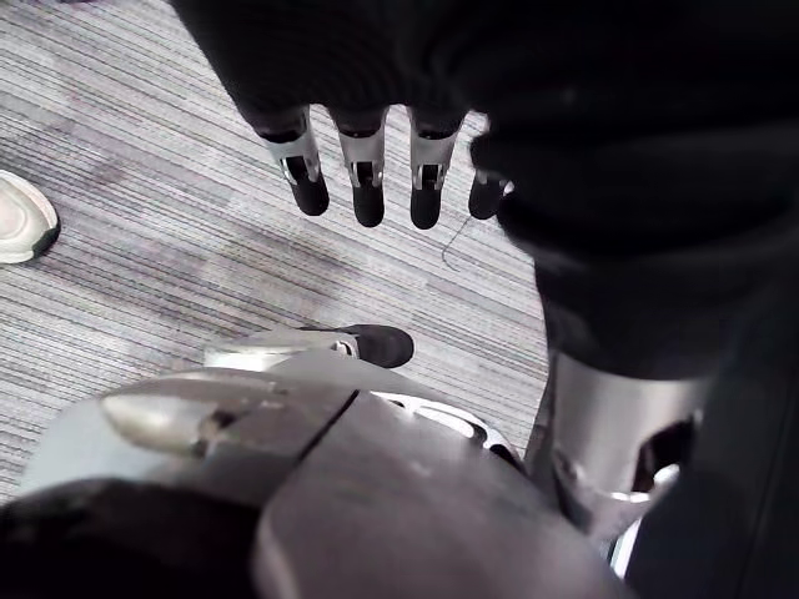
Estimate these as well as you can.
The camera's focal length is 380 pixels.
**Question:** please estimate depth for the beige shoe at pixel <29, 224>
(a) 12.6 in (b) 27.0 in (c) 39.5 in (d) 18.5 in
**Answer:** d

